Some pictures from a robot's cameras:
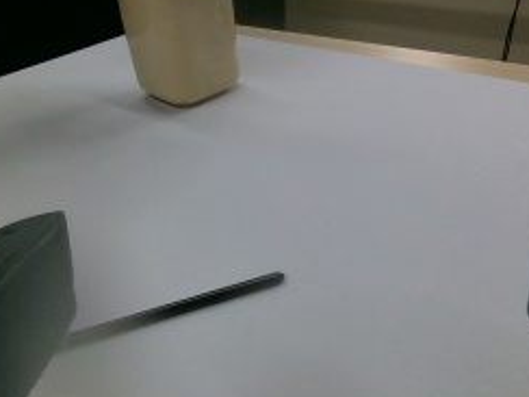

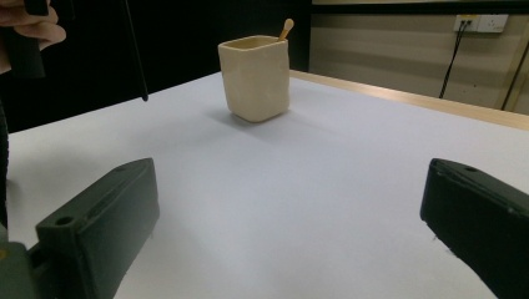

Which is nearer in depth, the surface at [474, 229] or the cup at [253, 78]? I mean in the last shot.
the surface at [474, 229]

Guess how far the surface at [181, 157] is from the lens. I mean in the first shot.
0.359 metres

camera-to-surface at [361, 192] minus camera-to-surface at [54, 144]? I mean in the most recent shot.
-0.156 metres

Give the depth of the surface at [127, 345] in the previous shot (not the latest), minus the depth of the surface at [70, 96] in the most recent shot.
-0.505 metres

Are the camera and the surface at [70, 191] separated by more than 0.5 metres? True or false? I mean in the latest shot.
false

